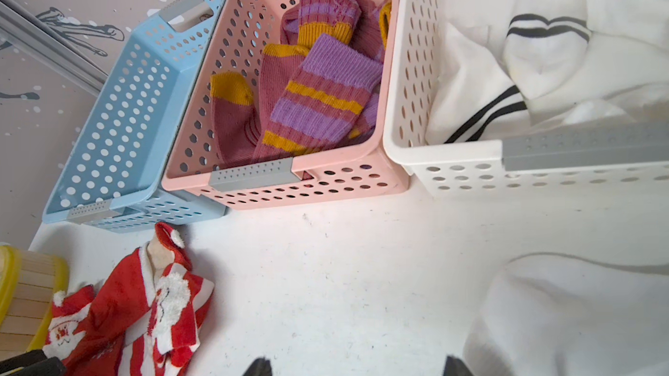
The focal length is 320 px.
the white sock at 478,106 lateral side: Right
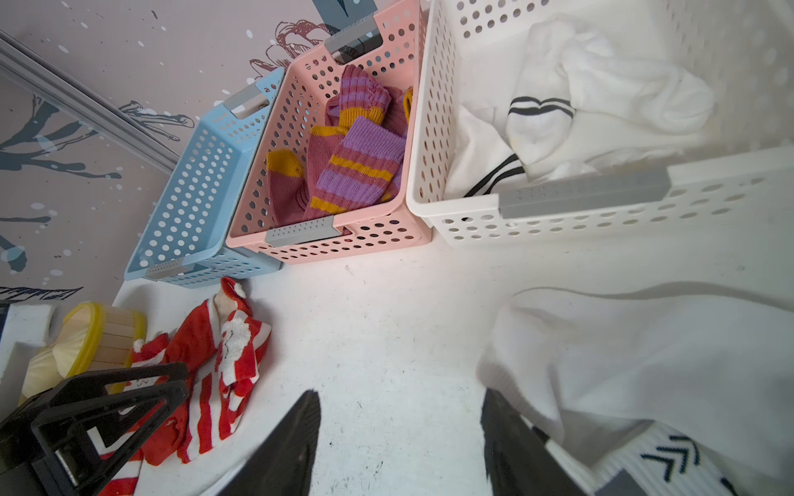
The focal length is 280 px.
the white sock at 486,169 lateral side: Right
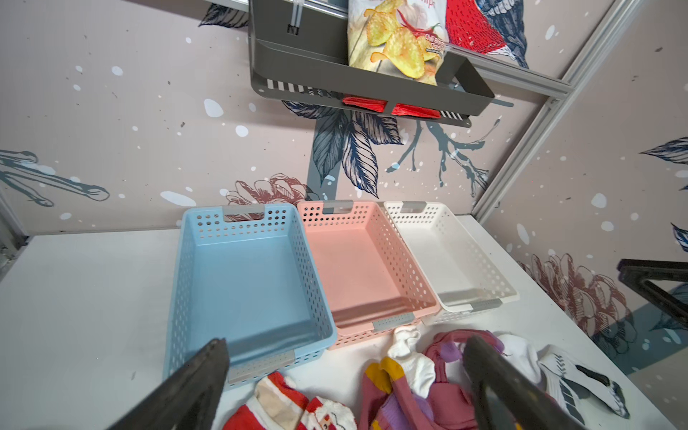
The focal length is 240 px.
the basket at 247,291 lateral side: Left
